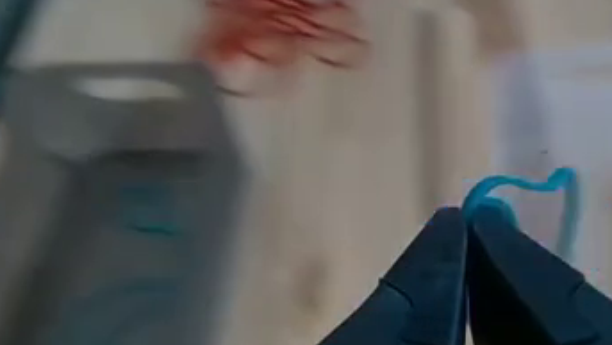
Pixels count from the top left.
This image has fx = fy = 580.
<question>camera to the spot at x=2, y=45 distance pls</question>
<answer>Around 0.509 m.</answer>
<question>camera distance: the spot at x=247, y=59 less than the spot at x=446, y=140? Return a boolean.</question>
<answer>False</answer>
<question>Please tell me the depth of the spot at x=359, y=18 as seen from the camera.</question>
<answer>Around 0.450 m.</answer>
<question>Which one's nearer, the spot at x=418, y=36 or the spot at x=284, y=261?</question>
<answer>The spot at x=284, y=261.</answer>
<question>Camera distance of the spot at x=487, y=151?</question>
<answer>Around 0.366 m.</answer>
